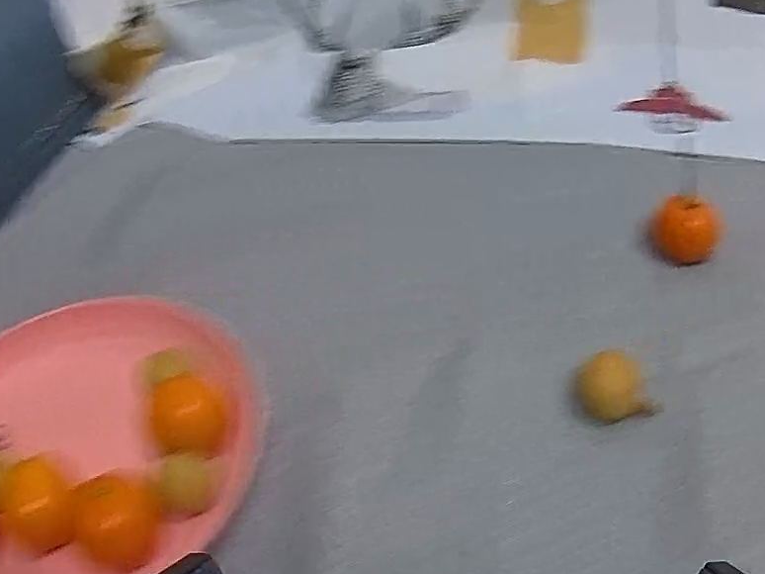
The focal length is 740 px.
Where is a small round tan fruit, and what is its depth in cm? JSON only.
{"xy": [189, 480], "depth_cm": 28.0}
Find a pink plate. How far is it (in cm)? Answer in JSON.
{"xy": [57, 382], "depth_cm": 33.7}
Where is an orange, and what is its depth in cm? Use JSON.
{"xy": [118, 507], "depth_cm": 26.0}
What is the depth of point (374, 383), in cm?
34.2
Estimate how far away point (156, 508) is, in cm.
27.3
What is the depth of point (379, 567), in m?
0.27
